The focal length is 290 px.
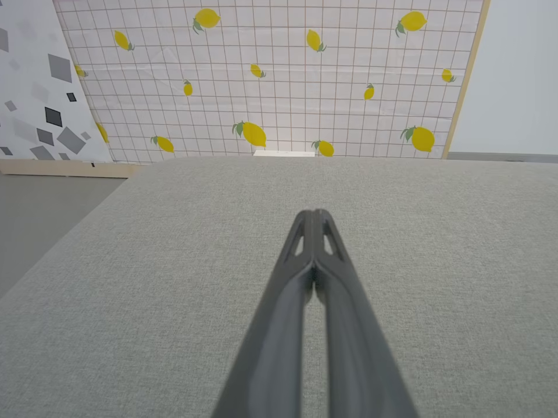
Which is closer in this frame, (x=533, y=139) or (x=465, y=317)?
(x=465, y=317)

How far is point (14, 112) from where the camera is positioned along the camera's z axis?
3.561 ft

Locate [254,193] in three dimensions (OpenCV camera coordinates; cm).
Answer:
(-3.4, -2.3, 40.2)

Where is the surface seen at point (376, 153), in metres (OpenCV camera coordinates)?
(0.350, -0.200, 0.980)

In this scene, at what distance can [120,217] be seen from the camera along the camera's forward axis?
396 mm

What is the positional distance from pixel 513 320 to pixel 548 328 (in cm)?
2.8

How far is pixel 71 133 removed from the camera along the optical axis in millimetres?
1108

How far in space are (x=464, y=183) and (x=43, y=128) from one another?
1.401 metres

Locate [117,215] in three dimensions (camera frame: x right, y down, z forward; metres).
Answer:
(-0.222, 0.008, 0.405)

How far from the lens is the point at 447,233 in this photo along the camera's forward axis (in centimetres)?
30.9

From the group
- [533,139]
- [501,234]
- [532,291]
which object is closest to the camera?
[532,291]

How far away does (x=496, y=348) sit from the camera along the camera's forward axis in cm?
21.1

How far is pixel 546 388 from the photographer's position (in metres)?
0.187

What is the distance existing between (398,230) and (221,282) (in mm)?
202

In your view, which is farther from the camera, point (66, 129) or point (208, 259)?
point (66, 129)

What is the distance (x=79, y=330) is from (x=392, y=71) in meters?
0.931

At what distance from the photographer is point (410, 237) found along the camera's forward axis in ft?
1.006

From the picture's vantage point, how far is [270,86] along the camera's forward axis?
35.44 inches

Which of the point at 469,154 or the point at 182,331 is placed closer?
the point at 182,331

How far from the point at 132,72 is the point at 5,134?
2.199ft

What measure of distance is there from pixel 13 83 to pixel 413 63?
1358 mm

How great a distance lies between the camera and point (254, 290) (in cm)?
27.3

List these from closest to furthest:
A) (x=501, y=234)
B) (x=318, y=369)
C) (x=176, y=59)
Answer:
(x=318, y=369)
(x=501, y=234)
(x=176, y=59)
